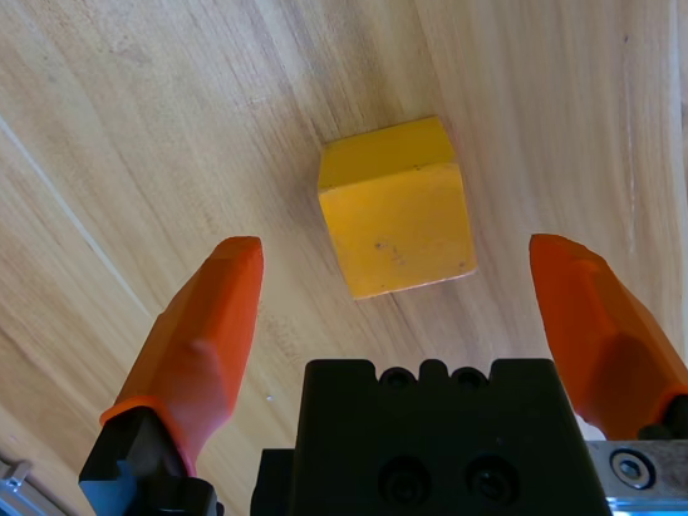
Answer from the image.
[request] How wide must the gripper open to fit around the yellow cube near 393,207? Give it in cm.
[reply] 4.0cm
